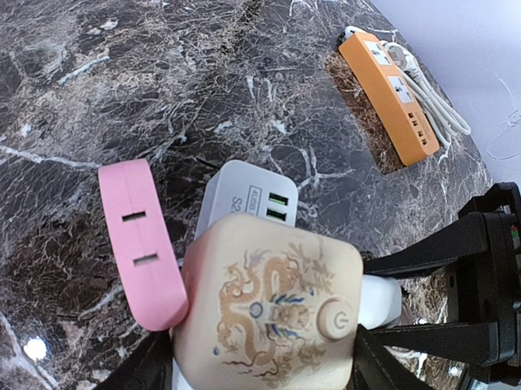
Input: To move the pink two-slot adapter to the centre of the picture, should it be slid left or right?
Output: right
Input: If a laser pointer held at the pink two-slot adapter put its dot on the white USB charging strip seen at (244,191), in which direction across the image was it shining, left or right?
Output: right
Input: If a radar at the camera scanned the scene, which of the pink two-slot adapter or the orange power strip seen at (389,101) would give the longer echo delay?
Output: the orange power strip
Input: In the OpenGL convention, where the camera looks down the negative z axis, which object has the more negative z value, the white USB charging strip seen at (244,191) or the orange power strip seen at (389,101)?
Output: the orange power strip
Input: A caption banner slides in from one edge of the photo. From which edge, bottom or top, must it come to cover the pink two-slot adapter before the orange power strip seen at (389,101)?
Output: bottom
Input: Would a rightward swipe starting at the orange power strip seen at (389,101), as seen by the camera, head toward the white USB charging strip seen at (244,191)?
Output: no
